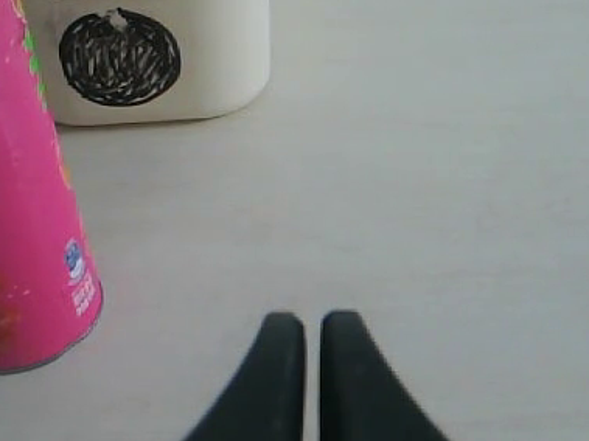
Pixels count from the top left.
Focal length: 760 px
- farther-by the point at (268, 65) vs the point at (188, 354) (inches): 6
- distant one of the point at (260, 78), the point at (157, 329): point at (260, 78)
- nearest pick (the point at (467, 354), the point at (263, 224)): point at (467, 354)
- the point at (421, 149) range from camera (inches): 17
